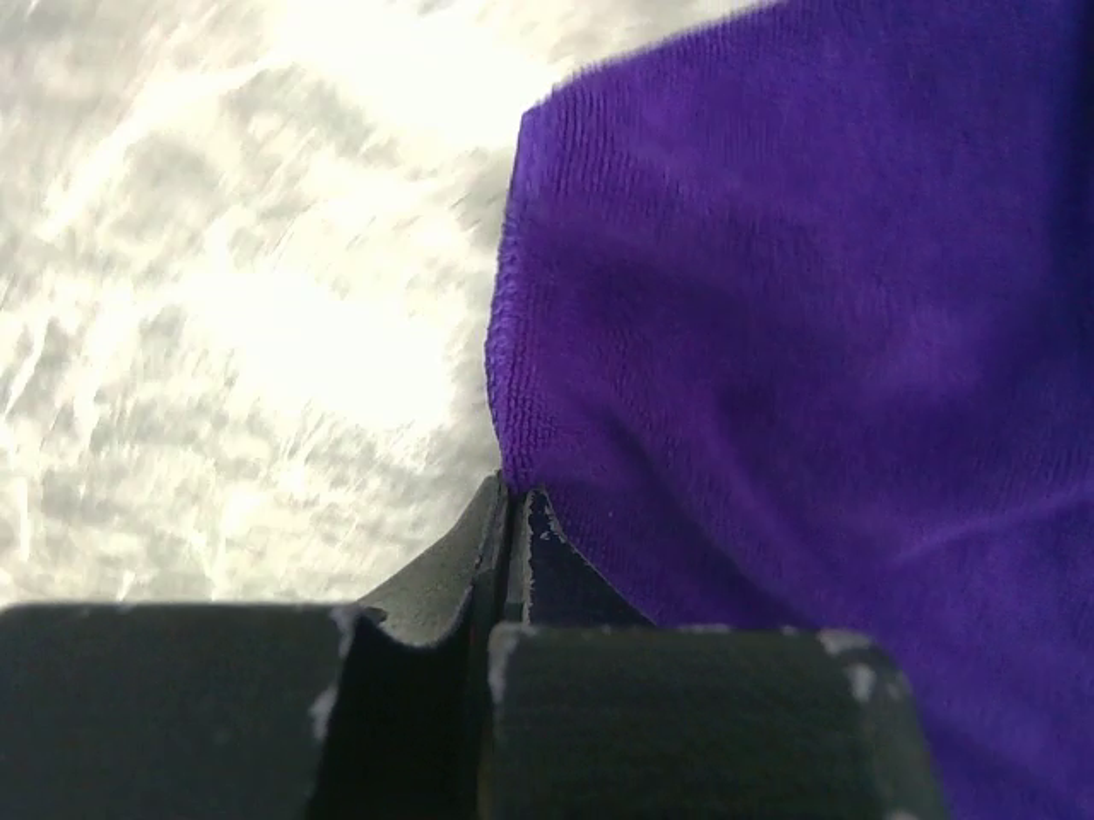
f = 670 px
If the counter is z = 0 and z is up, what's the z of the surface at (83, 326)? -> 0.0 centimetres.
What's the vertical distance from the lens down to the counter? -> 14.1 centimetres.
